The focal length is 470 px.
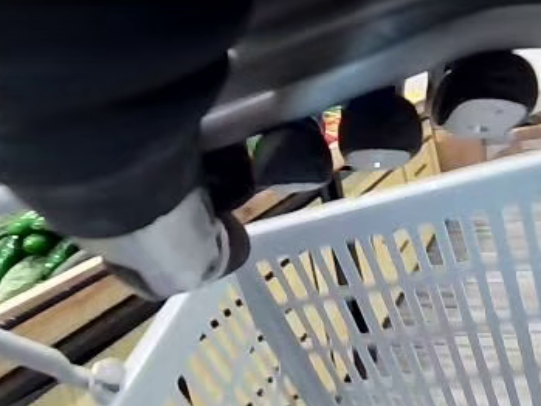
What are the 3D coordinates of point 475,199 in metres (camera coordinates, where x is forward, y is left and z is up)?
(0.276, -0.122, 0.003)

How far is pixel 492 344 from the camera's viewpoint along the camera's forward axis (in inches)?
13.18

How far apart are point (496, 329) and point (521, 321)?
0.052 ft

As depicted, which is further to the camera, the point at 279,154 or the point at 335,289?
the point at 335,289

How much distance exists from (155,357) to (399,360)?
7.52 inches

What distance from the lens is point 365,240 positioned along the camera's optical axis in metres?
0.307

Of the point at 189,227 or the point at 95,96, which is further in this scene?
the point at 189,227

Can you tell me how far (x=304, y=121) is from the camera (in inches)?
3.97

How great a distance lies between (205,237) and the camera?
3.57 inches

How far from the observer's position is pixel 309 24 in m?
0.074

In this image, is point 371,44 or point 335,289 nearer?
point 371,44

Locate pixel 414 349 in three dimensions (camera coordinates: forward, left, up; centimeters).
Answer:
(33.0, -10.0, -10.0)

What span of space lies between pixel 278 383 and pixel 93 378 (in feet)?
0.499

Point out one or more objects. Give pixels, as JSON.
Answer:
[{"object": "mesh wall", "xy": [475, 285]}]

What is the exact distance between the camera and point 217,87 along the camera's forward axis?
64 millimetres

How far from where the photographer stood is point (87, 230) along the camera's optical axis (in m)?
0.074

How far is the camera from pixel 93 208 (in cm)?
6.9

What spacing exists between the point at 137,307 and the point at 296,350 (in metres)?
0.323
